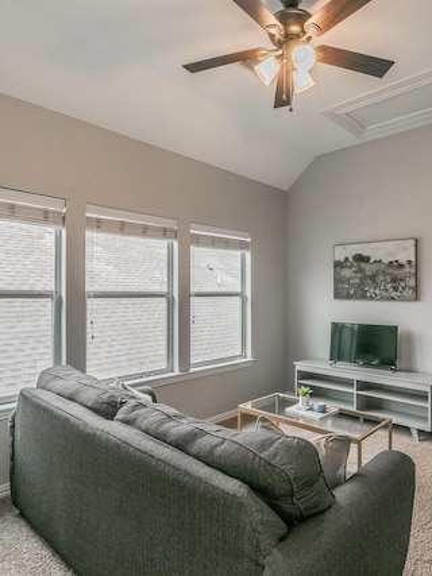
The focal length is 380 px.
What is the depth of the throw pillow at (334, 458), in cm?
151.5
